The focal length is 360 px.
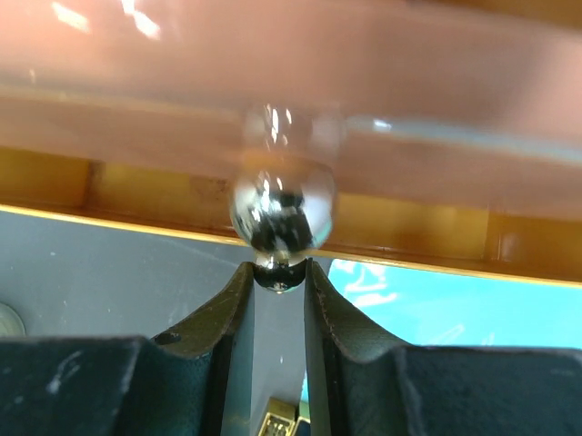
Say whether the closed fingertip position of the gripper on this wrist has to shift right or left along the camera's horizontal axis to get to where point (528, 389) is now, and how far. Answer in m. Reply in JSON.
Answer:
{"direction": "right", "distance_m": 0.025}

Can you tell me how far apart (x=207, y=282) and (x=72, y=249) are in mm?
113

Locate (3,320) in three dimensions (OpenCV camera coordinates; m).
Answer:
(-0.221, 0.076, 0.270)

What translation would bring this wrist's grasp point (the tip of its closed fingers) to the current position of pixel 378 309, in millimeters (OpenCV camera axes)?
(74, 50, 135)

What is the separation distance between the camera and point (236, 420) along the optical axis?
8.8 centimetres

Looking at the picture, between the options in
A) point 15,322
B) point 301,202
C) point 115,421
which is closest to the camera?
point 115,421

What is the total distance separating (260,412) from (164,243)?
0.515ft

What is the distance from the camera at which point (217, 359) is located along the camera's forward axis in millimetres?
63

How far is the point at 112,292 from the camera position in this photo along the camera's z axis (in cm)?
28.5

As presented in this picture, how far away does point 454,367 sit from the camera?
3.2cm

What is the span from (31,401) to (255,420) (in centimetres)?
29.5

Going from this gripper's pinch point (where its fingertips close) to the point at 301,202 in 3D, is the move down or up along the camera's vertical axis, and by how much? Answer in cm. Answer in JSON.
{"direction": "up", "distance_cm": 2.5}

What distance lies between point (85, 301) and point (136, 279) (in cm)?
4.6

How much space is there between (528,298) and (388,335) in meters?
0.268

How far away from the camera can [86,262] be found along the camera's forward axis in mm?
284

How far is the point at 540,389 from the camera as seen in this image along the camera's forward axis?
3.1 centimetres

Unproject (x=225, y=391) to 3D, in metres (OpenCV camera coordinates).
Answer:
(-0.013, 0.033, 0.068)

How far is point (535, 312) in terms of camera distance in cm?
28.2

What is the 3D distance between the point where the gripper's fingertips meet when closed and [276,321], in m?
0.148

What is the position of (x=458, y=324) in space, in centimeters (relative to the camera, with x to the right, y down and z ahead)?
(13.5, 8.3, 28.4)

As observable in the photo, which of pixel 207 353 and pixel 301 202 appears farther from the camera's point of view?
pixel 301 202

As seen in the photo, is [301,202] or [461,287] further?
[461,287]

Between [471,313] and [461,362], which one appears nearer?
[461,362]

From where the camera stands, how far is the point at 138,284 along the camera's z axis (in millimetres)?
285

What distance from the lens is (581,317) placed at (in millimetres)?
281

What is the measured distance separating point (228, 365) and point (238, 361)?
0.056ft

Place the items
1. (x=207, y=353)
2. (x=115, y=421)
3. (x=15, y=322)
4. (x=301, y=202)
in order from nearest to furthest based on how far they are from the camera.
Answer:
(x=115, y=421) < (x=207, y=353) < (x=301, y=202) < (x=15, y=322)
